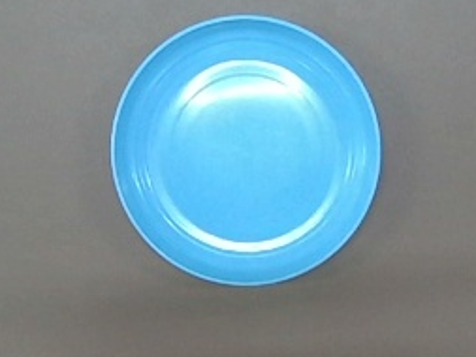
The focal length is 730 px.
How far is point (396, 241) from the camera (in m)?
0.57
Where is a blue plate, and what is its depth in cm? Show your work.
Position in the image: (245, 151)
Endpoints: (150, 54), (342, 247)
Size in the image = sqrt((342 - 150)^2 + (247 - 54)^2) = 272 px
Real size: about 20.0 cm
Distance from the camera = focal length * real size / size in the image = 730 * 20.0 / 272 = 53.7 cm
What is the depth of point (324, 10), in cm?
54.3
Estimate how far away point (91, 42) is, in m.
0.55
